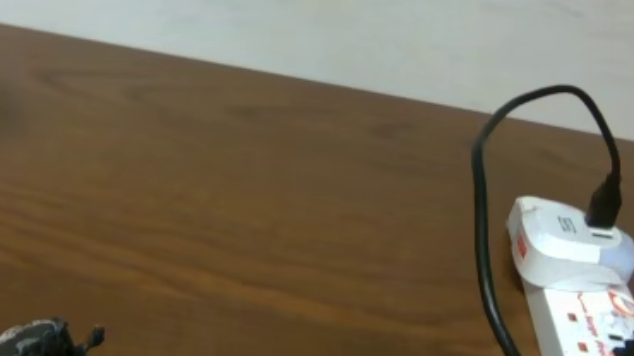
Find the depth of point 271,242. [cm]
37.7cm.

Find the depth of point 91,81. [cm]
55.2cm.

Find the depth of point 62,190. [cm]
39.7cm.

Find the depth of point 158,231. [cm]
37.3cm.

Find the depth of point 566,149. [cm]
54.9cm.

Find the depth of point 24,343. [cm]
8.6cm.

